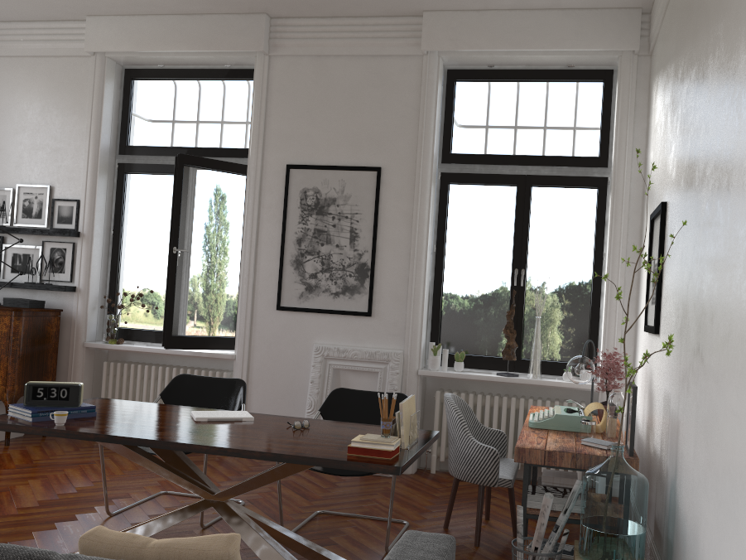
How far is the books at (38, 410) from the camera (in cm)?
394.0
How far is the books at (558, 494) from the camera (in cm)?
409.4
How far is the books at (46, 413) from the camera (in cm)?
394.0
